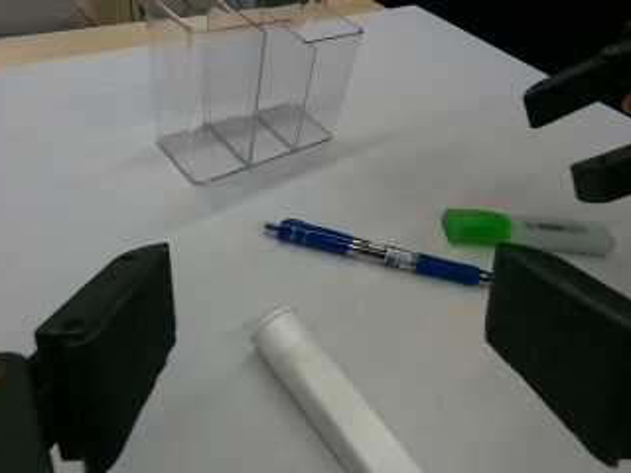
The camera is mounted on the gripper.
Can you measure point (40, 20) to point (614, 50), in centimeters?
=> 218.4 centimeters
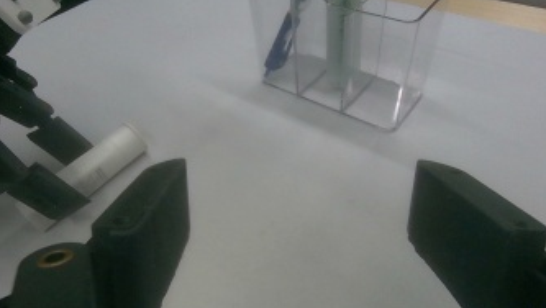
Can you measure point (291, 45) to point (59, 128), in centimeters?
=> 17.7 centimeters
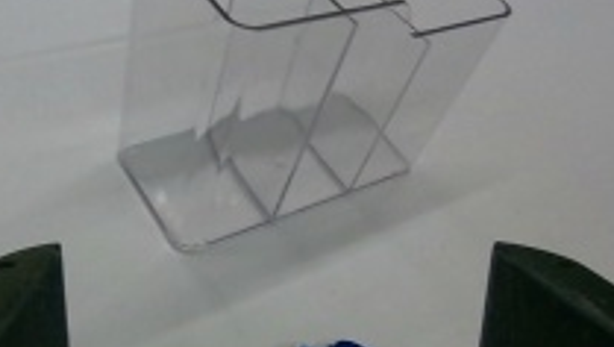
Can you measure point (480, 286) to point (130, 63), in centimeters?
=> 16.6 centimeters
